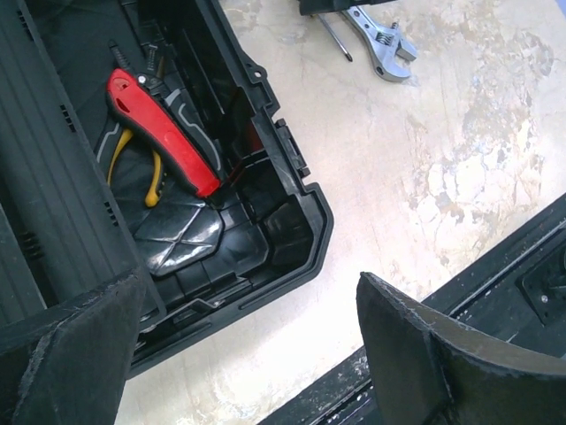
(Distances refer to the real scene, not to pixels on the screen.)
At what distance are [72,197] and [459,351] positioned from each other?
239 millimetres

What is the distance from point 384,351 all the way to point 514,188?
516 millimetres

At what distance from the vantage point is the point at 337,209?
443 millimetres

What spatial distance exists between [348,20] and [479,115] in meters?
0.226

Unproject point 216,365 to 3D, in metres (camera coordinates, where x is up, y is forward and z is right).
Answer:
(-0.150, 0.370, -0.066)

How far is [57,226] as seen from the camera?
0.769 feet

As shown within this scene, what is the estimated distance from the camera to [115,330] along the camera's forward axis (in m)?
0.114

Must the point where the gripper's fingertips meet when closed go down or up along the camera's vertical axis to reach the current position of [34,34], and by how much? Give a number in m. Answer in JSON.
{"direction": "up", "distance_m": 0.135}

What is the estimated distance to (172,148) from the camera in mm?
359

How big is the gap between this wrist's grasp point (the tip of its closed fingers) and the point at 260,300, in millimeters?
148

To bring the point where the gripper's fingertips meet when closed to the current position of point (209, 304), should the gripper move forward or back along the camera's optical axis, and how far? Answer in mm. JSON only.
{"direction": "forward", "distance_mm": 124}

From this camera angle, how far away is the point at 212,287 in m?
0.374

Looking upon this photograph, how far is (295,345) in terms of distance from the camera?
0.399m

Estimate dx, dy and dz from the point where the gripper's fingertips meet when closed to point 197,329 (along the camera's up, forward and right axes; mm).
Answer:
(-59, 122, -49)

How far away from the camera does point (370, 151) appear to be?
0.471 m

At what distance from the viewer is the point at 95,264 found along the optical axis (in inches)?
9.30

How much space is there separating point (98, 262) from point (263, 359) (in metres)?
0.214

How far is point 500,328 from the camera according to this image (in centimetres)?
47.7

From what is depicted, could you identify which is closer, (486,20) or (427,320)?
(427,320)

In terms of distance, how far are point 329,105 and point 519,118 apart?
30.4cm

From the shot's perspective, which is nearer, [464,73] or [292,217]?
[292,217]

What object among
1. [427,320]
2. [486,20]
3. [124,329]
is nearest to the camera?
[427,320]

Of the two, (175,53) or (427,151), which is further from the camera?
(427,151)

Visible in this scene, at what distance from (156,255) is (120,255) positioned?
0.127 m

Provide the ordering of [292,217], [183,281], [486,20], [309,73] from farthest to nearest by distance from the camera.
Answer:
1. [486,20]
2. [309,73]
3. [183,281]
4. [292,217]

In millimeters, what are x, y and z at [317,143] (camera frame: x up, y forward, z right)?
(81, 450, 41)

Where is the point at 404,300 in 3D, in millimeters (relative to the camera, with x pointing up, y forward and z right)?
(-26, 112, 35)
